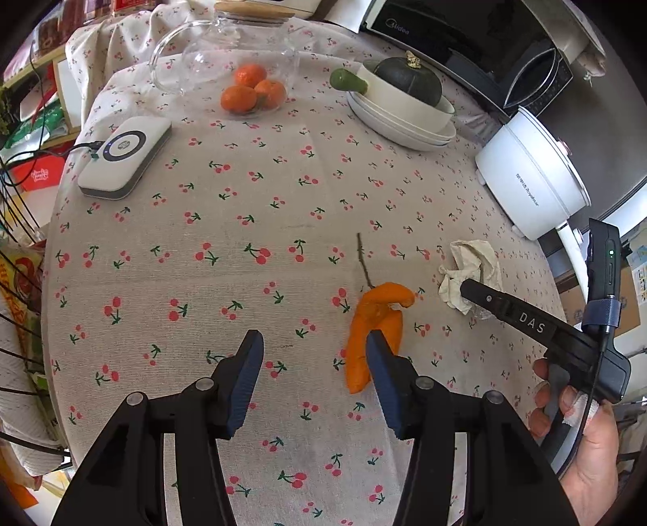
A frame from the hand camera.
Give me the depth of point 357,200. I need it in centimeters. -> In camera coordinates, point 357,200 has a depth of 21.8 cm.
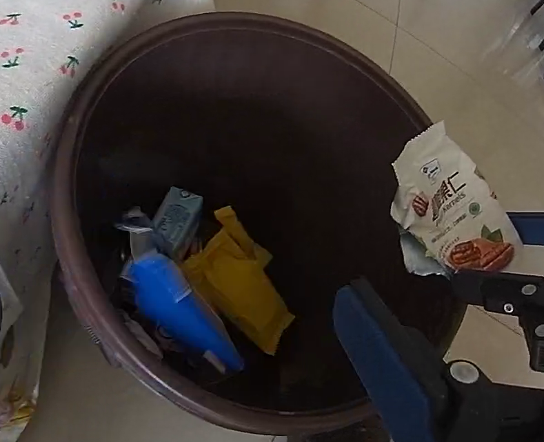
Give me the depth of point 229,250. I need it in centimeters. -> In camera coordinates, point 229,250 has a depth of 40.2 cm.
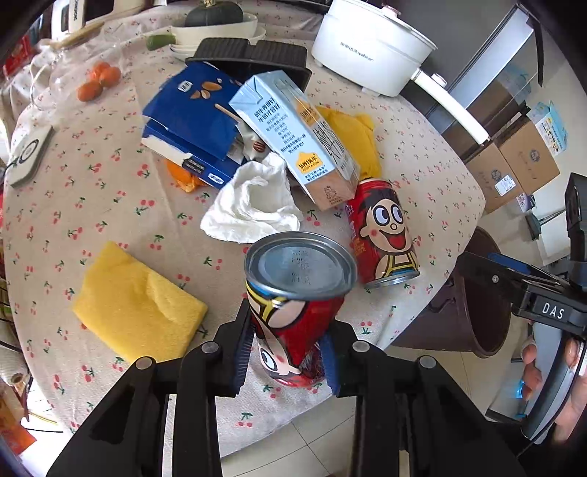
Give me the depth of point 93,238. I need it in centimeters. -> In camera coordinates, point 93,238 has a depth of 14.1 cm.
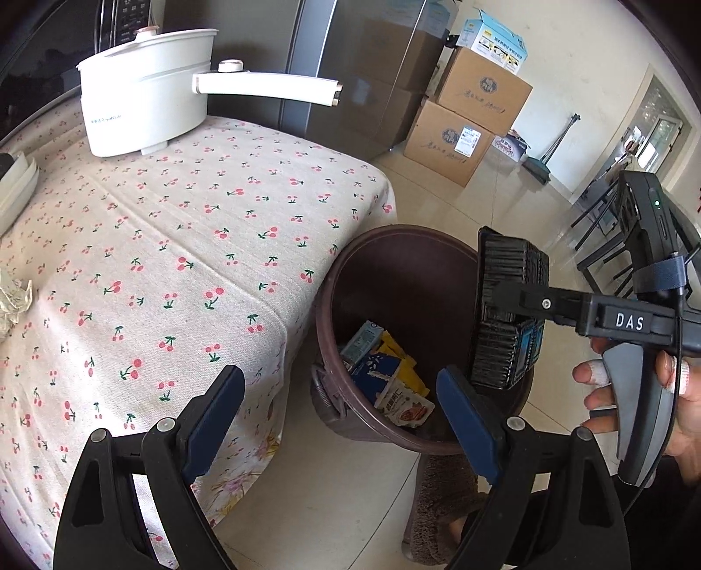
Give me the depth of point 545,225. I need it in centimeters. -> In camera coordinates, point 545,225 has a depth of 127.0 cm.
